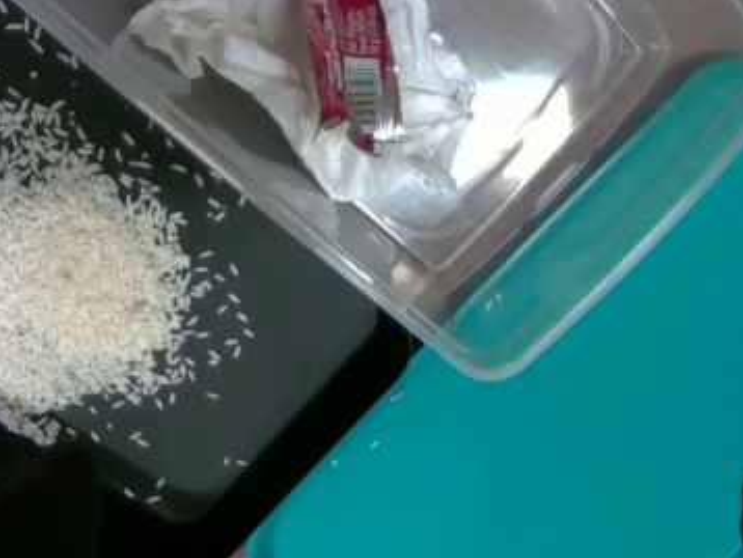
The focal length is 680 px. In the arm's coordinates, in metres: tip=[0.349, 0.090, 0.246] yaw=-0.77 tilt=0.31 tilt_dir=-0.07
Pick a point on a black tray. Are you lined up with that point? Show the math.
Black tray: pixel (167, 544)
Going straight down, the gripper lands at: (309, 187)
Error right in the image ≈ -0.081 m
Error up in the image ≈ -0.193 m
Image right, in the arm's axes = (cos(yaw), sin(yaw)) = (cos(-0.77), sin(-0.77)) = (0.718, -0.696)
Image up, in the arm's axes = (-sin(yaw), cos(yaw)) = (0.696, 0.718)
Move = error right × image right + error up × image up = -0.081 × (0.718, -0.696) + (-0.193) × (0.696, 0.718) = (-0.192, -0.082) m
New position = tip + move = (0.349, 0.090) + (-0.192, -0.082) = (0.157, 0.008) m
Length of the move = √((-0.192)² + (-0.082)²) = 0.209 m
Lined up (within 0.02 m)? 0.209 ≥ 0.02, so no
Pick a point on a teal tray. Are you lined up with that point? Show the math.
Teal tray: pixel (532, 492)
Going straight down, the gripper lands at: (309, 187)
Error right in the image ≈ 0.128 m
Error up in the image ≈ -0.199 m
Image right, in the arm's axes = (cos(yaw), sin(yaw)) = (cos(-0.77), sin(-0.77)) = (0.718, -0.696)
Image up, in the arm's axes = (-sin(yaw), cos(yaw)) = (0.696, 0.718)
Move = error right × image right + error up × image up = 0.128 × (0.718, -0.696) + (-0.199) × (0.696, 0.718) = (-0.047, -0.232) m
New position = tip + move = (0.349, 0.090) + (-0.047, -0.232) = (0.302, -0.142) m
Length of the move = √((-0.047)² + (-0.232)²) = 0.237 m
Lined up (within 0.02 m)? 0.237 ≥ 0.02, so no
